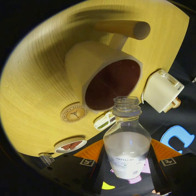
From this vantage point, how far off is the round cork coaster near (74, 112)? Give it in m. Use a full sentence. The round cork coaster near (74, 112) is at a depth of 0.245 m.
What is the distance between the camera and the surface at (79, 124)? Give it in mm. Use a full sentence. Looking through the camera, the surface at (79, 124) is about 315 mm away.
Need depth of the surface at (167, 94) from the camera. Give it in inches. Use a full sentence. Seen from the camera, the surface at (167, 94) lies at a depth of 11.6 in.
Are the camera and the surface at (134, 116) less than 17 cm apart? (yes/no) yes
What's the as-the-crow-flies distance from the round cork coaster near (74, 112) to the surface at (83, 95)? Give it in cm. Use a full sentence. The estimated distance from the surface at (83, 95) to the round cork coaster near (74, 112) is 18.6 cm.
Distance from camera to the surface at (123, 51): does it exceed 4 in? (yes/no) yes
